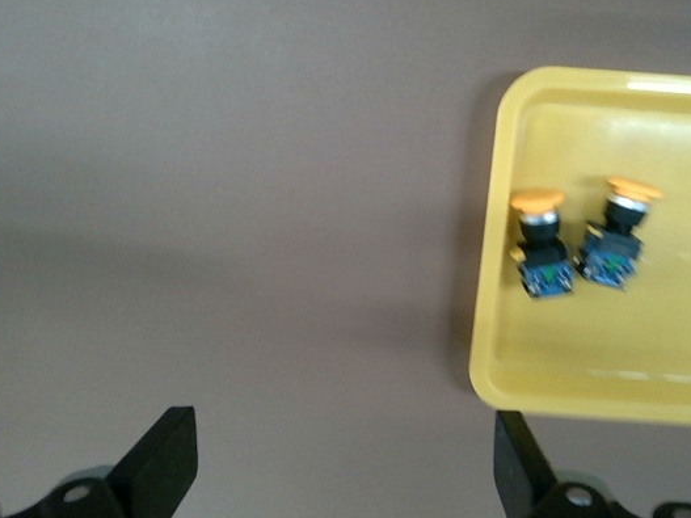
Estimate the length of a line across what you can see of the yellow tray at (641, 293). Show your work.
Physical size ≈ 26.7 cm
Edges: (633, 419), (656, 74)
Size in pixels = √((656 − 633)² + (419 − 74)²) = 346 px
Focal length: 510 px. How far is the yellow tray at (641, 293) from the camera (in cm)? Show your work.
Distance from the camera = focal length × physical size ÷ size in pixels = 510 × 26.7 ÷ 346 = 39.4 cm
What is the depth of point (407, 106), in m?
0.38
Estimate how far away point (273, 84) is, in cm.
38.3
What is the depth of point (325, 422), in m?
0.44
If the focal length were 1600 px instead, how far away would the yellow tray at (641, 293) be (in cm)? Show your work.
Distance from the camera = focal length × physical size ÷ size in pixels = 1600 × 26.7 ÷ 346 = 123.5 cm
